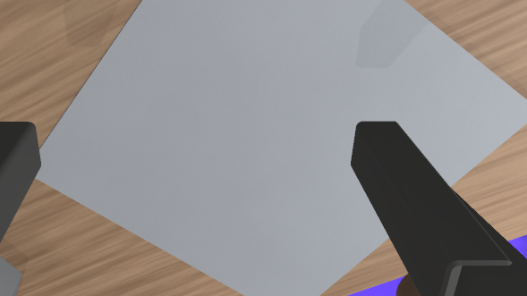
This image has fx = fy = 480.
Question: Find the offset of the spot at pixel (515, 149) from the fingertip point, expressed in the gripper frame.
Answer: right: 98 millimeters, down: 21 millimeters and forward: 32 millimeters

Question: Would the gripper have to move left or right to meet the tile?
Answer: right

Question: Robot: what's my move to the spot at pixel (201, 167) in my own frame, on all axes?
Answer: right: 2 millimeters, down: 27 millimeters and forward: 31 millimeters

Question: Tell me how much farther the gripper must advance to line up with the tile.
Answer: 30 millimeters

